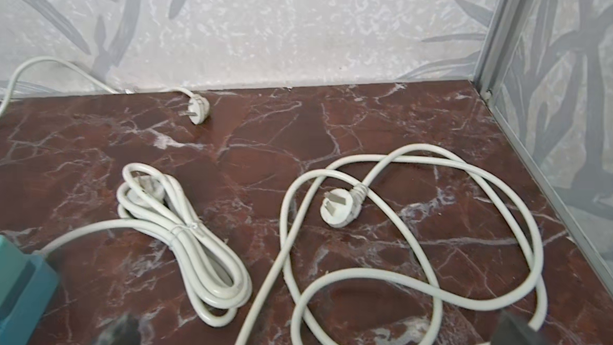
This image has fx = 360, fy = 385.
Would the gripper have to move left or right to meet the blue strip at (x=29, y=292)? Easy: left.
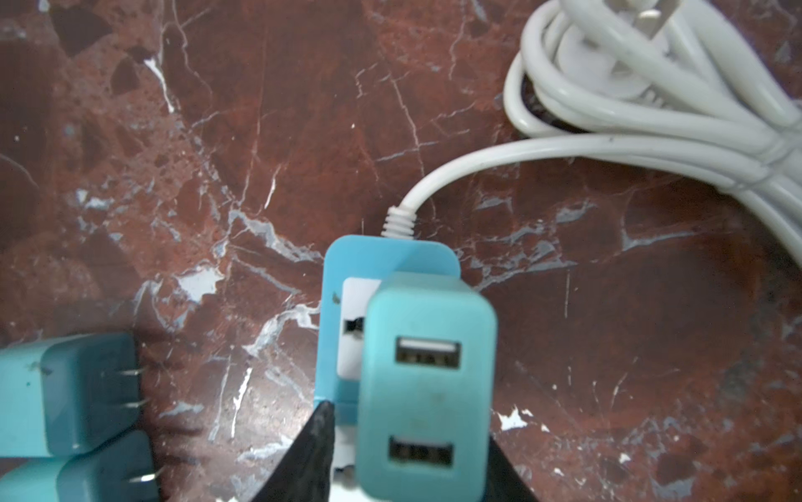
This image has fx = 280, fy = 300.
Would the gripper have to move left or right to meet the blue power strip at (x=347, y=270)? Easy: left.
